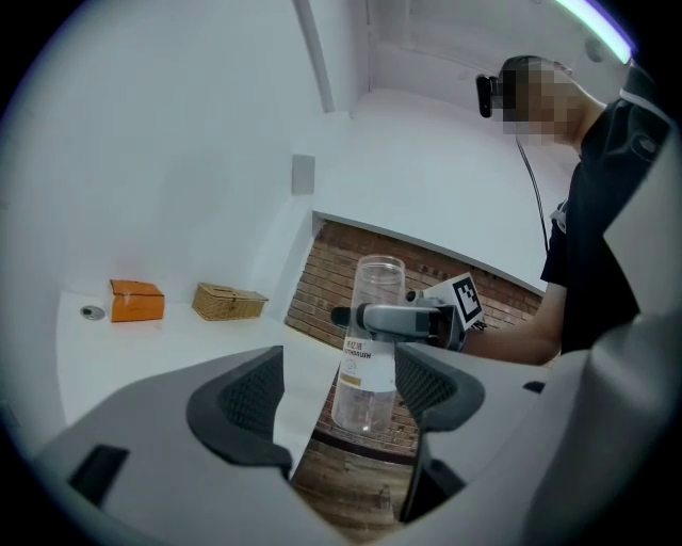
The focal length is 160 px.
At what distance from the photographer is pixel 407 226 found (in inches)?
32.60

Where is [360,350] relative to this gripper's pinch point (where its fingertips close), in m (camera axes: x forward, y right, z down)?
(0.046, 0.013, 0.028)

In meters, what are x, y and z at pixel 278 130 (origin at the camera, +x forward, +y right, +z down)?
(0.594, -0.297, -0.678)

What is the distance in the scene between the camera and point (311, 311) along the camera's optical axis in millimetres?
970

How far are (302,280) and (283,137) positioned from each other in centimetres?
82.9

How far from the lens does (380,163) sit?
90.8 centimetres

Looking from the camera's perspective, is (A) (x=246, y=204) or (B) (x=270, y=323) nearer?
(A) (x=246, y=204)

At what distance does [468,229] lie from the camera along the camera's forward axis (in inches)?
30.42

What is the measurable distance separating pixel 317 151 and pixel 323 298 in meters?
0.90

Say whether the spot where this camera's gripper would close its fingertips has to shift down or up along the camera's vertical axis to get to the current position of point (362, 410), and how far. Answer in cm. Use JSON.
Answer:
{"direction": "down", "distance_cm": 9.4}

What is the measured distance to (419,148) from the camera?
89.3 cm

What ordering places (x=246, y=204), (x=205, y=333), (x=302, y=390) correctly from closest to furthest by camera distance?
(x=302, y=390)
(x=205, y=333)
(x=246, y=204)

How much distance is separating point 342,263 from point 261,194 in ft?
1.96

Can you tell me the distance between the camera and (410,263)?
3.073 ft

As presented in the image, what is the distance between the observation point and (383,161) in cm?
90.9

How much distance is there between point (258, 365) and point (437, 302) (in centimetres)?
19.8

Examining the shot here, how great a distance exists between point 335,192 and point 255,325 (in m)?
0.84

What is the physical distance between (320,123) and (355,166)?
37.6 centimetres

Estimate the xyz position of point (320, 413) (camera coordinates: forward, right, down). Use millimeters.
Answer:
(279, -44, 304)

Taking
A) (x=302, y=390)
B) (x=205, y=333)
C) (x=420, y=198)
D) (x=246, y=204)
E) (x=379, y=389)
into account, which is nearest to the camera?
(x=379, y=389)

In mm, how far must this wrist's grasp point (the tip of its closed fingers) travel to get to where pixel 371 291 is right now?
75

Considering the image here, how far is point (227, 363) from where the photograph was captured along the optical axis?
55 mm

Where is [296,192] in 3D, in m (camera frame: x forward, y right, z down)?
(0.897, -0.266, -0.482)

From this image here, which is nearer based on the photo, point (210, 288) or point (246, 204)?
point (210, 288)

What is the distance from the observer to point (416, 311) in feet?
0.49

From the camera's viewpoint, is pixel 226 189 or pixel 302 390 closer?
pixel 302 390

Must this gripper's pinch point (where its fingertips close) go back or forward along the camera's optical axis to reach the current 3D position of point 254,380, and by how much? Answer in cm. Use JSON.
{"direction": "back", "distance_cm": 5.3}
